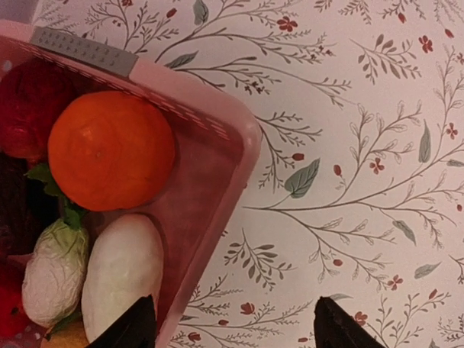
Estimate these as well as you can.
Query: Would denying that the green leaf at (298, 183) is to the left of the orange ball be a mistake?
Result: no
Query: Is a small rightward camera yaw a good way to centre the orange ball?
Result: no
Query: Would shifting the gripper to the left, as the camera sees it, shrink its sideways misalignment with the green leaf?
Result: no
